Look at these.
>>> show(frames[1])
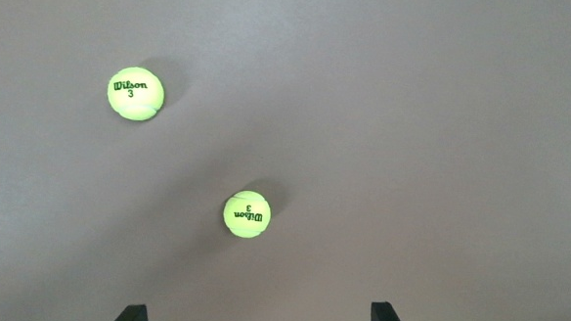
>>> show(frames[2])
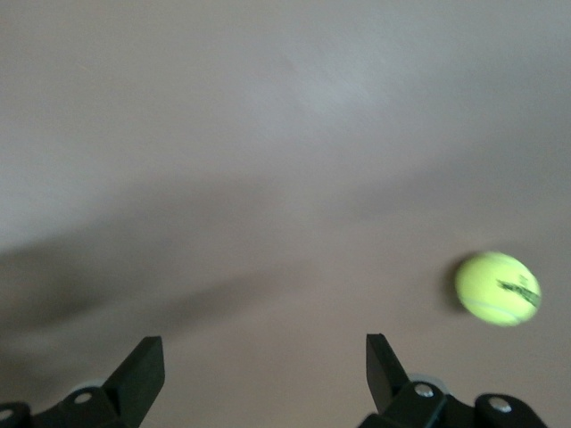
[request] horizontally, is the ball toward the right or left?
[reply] right
